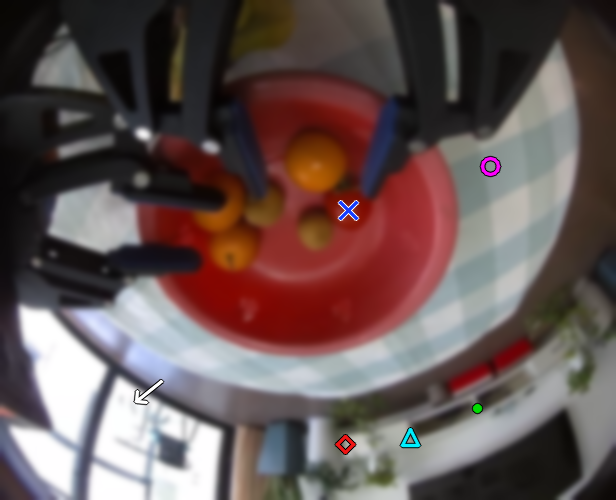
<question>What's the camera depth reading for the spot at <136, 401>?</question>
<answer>The spot at <136, 401> sits about 149 centimeters away.</answer>
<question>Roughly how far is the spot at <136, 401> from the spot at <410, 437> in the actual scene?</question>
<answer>roughly 243 centimeters</answer>
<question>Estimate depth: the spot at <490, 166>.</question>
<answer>Roughly 15 centimeters from the viewpoint.</answer>
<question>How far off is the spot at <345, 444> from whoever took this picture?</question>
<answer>136 centimeters, roughly.</answer>
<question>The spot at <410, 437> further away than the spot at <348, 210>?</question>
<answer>yes</answer>
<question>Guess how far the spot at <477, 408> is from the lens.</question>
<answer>The depth is 106 centimeters.</answer>
